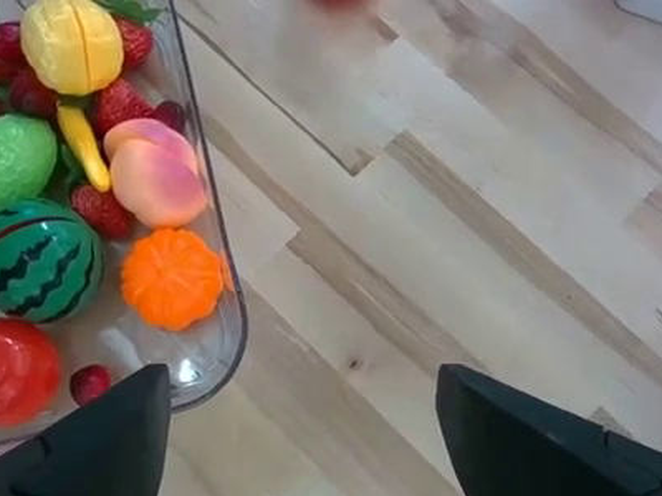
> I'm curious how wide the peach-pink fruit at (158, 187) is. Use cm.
About 3.6cm, judging by the image.
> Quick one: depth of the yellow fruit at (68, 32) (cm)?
That's 25.4cm.
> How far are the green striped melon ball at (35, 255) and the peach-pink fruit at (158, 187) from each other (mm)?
The distance is about 69mm.
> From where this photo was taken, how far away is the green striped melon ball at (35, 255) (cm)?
Somewhere near 24.3cm.
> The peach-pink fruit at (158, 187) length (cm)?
I'd say 5.1cm.
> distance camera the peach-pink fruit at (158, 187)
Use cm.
That's 27.4cm.
